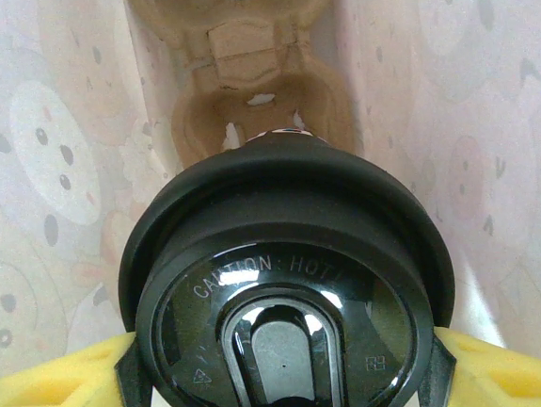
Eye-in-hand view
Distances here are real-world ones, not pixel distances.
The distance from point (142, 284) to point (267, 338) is 1.4 in.
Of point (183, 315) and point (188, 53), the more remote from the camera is point (188, 53).
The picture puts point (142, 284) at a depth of 3.6 in.
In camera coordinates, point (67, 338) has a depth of 4.3 in.
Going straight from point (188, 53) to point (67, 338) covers 7.5 in.
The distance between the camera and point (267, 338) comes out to 3.1 in.
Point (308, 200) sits 3.0 in from the camera.
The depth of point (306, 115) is 10.2 in.
